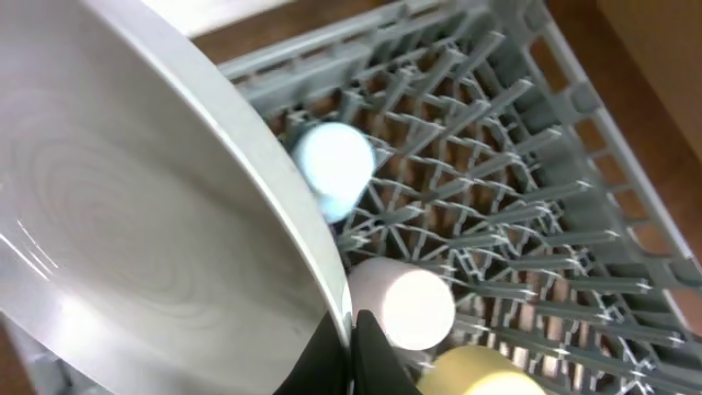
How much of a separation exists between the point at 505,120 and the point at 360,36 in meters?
0.204

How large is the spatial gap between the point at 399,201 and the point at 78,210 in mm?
291

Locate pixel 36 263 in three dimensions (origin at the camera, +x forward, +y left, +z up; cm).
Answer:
(14.1, 12.4, -2.7)

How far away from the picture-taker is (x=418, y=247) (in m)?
0.360

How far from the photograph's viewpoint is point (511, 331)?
0.354 m

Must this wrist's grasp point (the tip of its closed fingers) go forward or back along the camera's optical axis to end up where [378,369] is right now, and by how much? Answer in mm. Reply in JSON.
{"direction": "back", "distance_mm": 32}

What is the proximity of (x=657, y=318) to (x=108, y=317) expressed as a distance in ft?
1.630

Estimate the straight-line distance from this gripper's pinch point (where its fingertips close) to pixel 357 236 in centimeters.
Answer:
23.4

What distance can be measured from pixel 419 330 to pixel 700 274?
0.291m

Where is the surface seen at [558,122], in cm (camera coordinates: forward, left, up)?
(38.2, -22.8, 8.0)

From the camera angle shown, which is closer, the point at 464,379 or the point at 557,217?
the point at 464,379

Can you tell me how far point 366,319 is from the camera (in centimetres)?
8.4

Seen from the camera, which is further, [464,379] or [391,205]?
[391,205]

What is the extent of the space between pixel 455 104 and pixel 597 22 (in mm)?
291

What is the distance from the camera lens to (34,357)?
210 millimetres

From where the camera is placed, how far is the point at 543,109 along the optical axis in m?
0.391

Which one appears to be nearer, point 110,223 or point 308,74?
point 110,223

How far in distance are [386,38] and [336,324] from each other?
32.5cm

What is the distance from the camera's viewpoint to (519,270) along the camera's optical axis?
38.1 centimetres

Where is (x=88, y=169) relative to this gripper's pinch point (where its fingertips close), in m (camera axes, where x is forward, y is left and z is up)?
(0.014, 0.080, 0.043)

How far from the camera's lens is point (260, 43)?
0.386 meters

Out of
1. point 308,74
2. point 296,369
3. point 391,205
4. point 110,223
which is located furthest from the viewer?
point 391,205

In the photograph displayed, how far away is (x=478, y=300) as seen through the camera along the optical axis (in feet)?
1.221

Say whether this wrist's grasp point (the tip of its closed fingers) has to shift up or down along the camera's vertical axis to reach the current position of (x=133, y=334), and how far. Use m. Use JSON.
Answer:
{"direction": "down", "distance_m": 0.023}

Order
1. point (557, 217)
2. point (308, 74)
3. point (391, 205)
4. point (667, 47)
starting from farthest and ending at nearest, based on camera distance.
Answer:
point (667, 47) → point (557, 217) → point (391, 205) → point (308, 74)

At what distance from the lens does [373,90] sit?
0.396 metres

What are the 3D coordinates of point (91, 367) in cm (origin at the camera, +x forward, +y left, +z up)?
(14.8, 10.8, -7.2)
